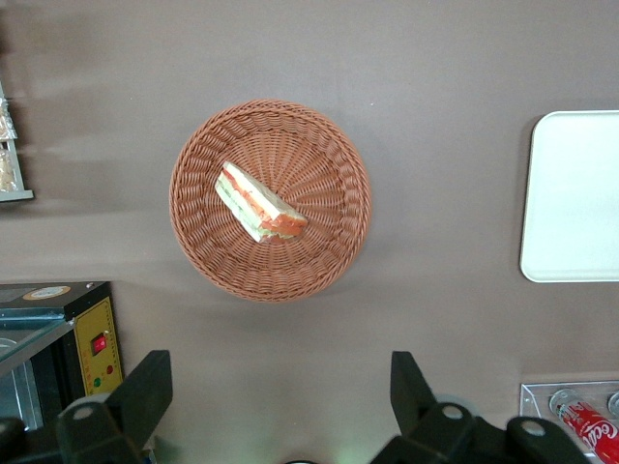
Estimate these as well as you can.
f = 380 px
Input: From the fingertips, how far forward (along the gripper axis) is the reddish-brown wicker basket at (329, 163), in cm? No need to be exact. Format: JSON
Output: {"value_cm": 43}
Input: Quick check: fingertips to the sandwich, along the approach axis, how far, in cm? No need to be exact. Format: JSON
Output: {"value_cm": 34}
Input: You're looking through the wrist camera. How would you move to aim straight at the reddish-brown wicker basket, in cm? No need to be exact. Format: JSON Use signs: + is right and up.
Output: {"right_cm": 4, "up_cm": 9}
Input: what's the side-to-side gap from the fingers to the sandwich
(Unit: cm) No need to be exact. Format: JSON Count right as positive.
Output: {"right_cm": -6}
